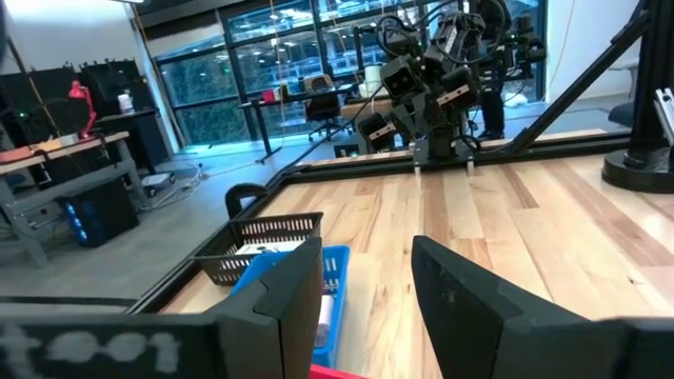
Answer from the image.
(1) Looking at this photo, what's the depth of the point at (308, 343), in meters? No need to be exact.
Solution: 0.08
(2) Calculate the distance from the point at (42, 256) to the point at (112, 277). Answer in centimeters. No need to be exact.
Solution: 90
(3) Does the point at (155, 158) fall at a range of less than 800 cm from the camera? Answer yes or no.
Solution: yes
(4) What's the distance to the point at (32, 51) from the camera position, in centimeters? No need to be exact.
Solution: 340
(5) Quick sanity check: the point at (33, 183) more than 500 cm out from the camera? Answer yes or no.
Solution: no
